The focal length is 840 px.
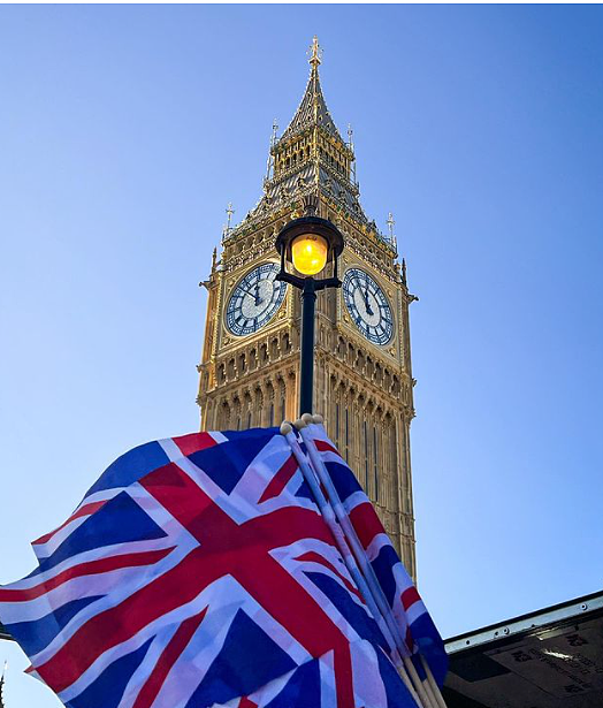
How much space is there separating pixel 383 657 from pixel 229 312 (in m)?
41.0

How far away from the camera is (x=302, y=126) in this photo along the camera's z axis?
193ft

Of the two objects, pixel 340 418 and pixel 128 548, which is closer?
pixel 128 548

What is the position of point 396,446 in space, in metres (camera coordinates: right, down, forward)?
(5.05, 4.89, 44.91)

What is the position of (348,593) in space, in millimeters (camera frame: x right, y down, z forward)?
(392, 2013, 7105)

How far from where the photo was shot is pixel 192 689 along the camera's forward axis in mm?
6531

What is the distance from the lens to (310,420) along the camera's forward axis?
27.9 ft

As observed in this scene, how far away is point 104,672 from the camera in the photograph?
6930mm

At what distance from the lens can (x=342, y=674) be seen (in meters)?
6.39

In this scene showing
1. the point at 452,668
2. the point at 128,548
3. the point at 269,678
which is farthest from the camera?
the point at 452,668

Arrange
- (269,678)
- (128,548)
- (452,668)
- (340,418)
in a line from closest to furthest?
1. (269,678)
2. (128,548)
3. (452,668)
4. (340,418)

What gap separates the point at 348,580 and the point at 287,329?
117ft

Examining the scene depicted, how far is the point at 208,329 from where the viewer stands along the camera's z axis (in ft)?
157

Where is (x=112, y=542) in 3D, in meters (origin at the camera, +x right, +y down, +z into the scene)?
(-1.73, 1.72, 7.71)

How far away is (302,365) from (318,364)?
31888 mm

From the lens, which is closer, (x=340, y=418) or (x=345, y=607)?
(x=345, y=607)

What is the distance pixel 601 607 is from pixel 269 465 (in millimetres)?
4258

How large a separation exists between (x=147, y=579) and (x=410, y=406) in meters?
40.0

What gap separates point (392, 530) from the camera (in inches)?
1660

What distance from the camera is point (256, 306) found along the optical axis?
45719 mm

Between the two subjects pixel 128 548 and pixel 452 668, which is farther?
pixel 452 668

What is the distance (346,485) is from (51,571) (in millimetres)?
2872

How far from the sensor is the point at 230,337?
46.0 m
